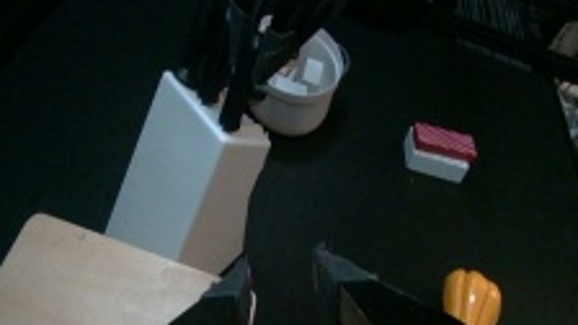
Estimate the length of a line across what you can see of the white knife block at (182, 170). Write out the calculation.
Physical span: about 9.1 cm
Opposite edges: (136, 153), (250, 195)
Span in pixels = sqrt((250 - 136)^2 + (195 - 153)^2) = 121 px
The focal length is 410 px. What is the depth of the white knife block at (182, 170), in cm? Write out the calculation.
Depth = focal length * physical span / span in pixels = 410 * 9.1 / 121 = 30.8 cm
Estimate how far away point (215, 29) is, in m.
0.280
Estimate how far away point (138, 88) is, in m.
0.465
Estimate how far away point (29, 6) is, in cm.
47.9
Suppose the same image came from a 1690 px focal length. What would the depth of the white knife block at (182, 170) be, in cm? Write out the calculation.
Depth = focal length * physical span / span in pixels = 1690 * 9.1 / 121 = 127.1 cm
